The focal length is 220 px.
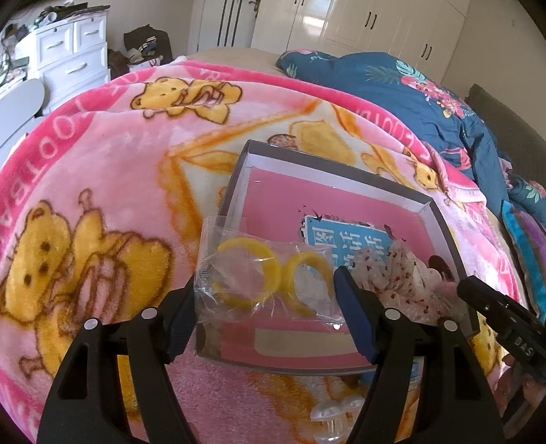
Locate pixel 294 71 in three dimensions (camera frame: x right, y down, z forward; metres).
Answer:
(0.080, -0.539, 0.645)

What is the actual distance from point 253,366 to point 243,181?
195 millimetres

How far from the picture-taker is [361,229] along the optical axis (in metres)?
0.245

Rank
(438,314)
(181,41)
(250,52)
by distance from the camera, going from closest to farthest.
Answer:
(438,314), (250,52), (181,41)

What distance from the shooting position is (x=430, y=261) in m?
0.231

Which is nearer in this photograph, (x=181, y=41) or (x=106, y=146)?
(x=106, y=146)

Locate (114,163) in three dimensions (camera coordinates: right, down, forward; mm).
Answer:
(-199, -72, 214)

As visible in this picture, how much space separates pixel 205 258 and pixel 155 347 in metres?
0.061

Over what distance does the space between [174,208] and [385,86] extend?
0.581 metres

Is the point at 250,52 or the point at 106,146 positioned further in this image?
the point at 250,52

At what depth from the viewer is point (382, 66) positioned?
0.462 metres

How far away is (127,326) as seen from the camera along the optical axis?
6.6 cm

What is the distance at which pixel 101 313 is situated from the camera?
0.121m

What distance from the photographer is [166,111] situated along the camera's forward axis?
293 millimetres

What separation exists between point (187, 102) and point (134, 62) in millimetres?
1346

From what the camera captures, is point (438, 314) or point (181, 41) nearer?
point (438, 314)

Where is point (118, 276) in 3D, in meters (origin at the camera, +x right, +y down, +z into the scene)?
(-0.130, 0.047, 0.147)

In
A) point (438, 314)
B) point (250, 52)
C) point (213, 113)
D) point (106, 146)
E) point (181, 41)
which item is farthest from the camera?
point (181, 41)

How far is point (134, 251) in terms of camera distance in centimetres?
16.6

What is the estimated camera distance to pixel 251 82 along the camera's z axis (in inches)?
16.85

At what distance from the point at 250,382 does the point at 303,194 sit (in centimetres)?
21.1

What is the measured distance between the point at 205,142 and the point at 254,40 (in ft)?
8.052

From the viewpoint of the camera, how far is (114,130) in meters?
0.243
